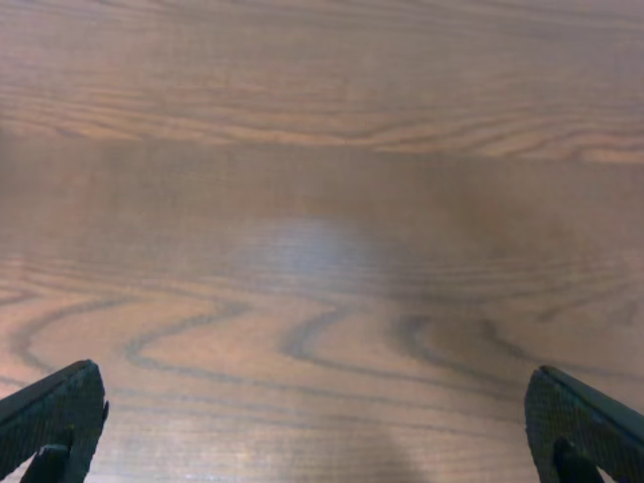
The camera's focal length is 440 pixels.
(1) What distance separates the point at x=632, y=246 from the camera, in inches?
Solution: 17 in
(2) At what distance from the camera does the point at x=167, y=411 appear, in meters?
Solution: 0.35 m
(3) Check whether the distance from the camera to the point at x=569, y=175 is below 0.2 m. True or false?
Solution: False
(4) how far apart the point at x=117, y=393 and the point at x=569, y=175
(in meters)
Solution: 0.48 m
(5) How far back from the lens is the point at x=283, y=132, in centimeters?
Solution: 47 cm
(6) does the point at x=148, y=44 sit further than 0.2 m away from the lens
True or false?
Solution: True
